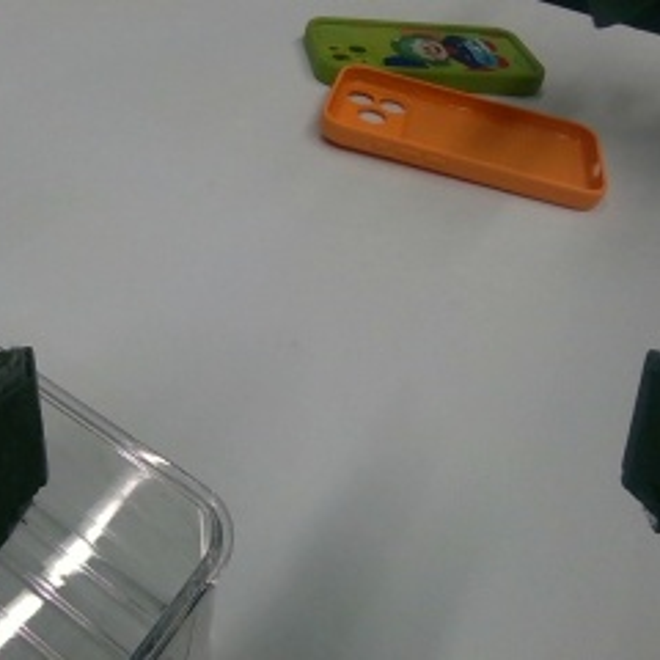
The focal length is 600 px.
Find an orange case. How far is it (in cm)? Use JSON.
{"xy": [518, 149], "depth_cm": 34.0}
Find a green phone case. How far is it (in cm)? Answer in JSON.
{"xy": [471, 59], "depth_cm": 38.7}
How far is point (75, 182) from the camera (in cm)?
27.8
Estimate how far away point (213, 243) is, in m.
0.261
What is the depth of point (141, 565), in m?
0.169
